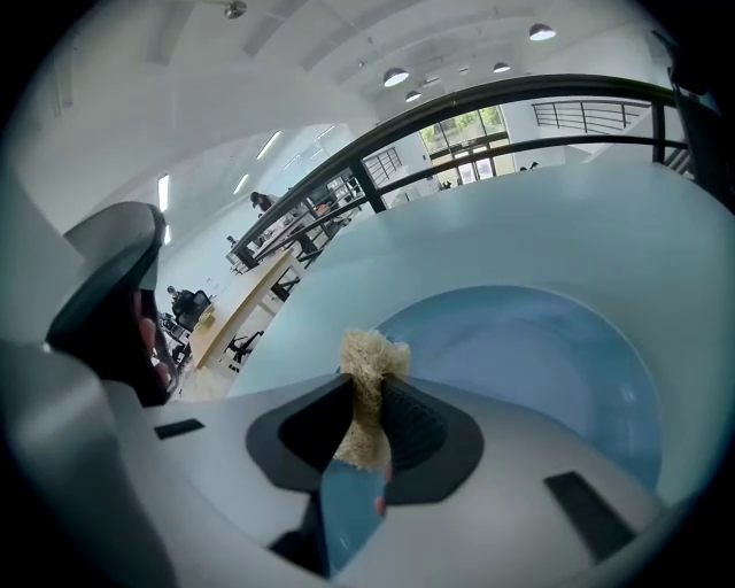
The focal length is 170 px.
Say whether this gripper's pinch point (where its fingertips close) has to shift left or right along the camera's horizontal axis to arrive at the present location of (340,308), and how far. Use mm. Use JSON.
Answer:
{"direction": "left", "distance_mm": 35}

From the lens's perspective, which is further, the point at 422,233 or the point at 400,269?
the point at 422,233

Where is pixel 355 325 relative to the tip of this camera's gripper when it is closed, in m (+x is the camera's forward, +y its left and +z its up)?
(0.124, 0.008, -0.002)

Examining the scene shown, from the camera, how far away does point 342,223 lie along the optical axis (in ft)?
11.16

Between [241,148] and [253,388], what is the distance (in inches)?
219.00

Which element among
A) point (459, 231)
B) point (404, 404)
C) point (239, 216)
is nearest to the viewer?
point (404, 404)

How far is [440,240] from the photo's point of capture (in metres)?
0.27

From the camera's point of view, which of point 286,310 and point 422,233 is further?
point 286,310

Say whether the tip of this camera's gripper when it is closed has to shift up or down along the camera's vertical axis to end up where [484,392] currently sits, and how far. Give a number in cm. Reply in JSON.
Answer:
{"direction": "down", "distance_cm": 2.7}

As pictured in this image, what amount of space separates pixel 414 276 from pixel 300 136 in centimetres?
560.1

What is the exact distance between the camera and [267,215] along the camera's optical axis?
1.00 metres

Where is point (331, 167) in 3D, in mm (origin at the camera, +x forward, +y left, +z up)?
(666, 154, 524)

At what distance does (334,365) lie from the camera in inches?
7.77

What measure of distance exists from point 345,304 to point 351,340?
0.570ft

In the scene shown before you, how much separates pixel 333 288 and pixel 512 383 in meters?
0.31

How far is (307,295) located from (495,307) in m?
0.35

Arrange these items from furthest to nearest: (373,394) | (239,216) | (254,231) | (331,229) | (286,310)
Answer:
(239,216)
(331,229)
(254,231)
(286,310)
(373,394)

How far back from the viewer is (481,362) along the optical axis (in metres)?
0.12

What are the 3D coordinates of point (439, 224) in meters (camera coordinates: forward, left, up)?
(0.310, -0.143, 0.119)

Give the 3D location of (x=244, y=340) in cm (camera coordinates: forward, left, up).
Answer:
(186.8, 155.7, -70.6)

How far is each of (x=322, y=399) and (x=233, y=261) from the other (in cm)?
575.6

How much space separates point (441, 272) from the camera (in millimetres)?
219

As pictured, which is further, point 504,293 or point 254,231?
point 254,231

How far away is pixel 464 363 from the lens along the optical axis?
124mm

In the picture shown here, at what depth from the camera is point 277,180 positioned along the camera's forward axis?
4.70 metres

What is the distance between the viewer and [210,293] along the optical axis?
3.76m

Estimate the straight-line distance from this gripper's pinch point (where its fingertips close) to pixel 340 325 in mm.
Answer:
143
